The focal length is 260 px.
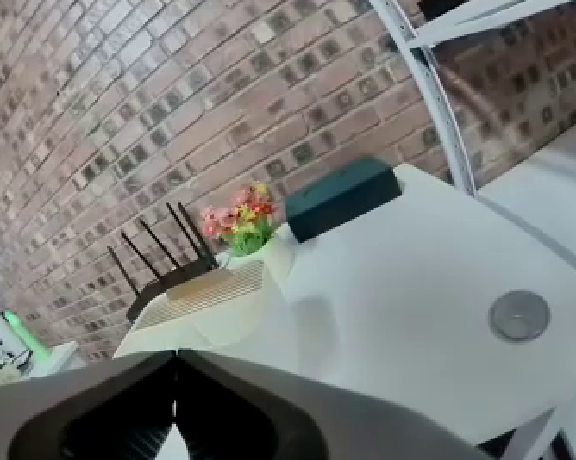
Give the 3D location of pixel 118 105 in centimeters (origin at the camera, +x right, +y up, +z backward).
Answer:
(-45.1, 36.3, -58.3)

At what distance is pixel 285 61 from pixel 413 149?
1.239 ft

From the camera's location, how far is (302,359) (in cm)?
32.9

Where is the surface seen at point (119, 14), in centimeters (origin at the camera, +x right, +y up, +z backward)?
(-39.1, 59.7, -47.7)

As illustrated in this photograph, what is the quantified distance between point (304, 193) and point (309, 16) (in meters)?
0.421

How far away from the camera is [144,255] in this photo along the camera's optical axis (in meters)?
0.706

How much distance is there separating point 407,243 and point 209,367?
40.6 cm

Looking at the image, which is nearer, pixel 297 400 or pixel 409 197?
pixel 297 400

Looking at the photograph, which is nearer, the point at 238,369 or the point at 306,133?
the point at 238,369

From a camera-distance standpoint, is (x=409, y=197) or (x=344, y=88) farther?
(x=344, y=88)

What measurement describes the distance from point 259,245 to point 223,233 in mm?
71

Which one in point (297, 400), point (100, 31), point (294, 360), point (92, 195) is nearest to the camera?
point (297, 400)

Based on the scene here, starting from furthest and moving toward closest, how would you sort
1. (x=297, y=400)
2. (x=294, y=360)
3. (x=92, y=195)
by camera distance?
(x=92, y=195) > (x=294, y=360) > (x=297, y=400)

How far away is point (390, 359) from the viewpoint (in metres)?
0.281

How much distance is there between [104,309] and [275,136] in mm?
957

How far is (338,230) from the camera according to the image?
0.571 m

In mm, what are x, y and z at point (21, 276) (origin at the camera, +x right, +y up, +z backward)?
(-1269, -252, -823)

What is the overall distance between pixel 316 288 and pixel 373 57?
1.768ft

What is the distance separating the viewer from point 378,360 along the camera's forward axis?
286mm

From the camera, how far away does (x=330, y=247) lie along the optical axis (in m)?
0.532

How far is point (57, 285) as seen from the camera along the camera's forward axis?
0.838 meters

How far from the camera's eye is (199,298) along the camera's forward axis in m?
0.328

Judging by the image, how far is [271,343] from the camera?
0.816ft
